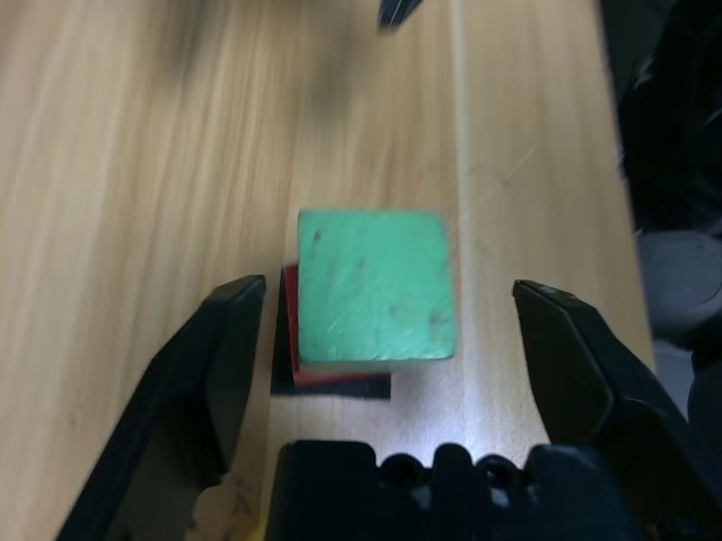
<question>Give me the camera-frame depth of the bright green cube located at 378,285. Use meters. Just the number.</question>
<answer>0.118</answer>
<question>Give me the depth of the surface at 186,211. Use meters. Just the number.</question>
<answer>0.201</answer>
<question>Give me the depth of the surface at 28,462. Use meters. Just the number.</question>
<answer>0.161</answer>
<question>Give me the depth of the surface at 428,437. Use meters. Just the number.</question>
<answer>0.181</answer>
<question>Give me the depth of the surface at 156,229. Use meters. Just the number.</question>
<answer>0.197</answer>
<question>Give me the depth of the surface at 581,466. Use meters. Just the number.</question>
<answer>0.064</answer>
